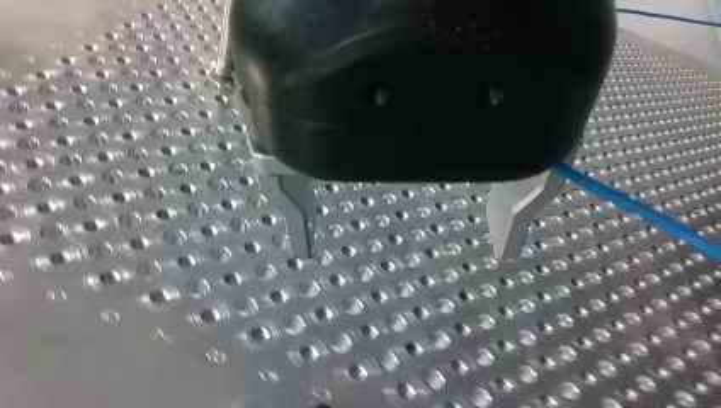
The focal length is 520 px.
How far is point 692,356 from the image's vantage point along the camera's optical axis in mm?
266

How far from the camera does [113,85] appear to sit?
0.919 feet

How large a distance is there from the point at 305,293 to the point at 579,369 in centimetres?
12.8

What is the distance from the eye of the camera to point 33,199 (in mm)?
210

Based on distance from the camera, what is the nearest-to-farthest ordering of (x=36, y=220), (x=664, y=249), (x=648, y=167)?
(x=36, y=220) < (x=664, y=249) < (x=648, y=167)

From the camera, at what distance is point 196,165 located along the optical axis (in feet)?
0.831

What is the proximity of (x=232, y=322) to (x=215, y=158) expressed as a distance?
0.321 ft

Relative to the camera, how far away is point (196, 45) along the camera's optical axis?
1.100 feet

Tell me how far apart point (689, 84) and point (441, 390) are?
1.893ft

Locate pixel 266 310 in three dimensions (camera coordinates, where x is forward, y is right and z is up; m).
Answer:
(0.205, -0.040, -0.036)

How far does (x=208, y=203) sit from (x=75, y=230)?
55mm

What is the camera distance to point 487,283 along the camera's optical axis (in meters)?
0.256

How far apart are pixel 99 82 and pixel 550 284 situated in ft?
0.858

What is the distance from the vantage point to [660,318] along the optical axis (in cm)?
27.7

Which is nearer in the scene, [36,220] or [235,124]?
[36,220]

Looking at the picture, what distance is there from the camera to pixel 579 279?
0.279 m

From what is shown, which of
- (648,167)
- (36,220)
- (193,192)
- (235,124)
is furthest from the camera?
(648,167)

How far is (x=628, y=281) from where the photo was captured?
11.49 inches

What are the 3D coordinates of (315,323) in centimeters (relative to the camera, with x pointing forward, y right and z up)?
(20.8, -2.1, -4.2)

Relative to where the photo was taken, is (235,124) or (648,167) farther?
(648,167)

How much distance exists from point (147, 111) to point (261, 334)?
0.146 meters

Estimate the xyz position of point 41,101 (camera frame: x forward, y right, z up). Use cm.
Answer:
(25.4, -15.9, 5.8)

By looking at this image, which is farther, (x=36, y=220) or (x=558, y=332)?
(x=558, y=332)
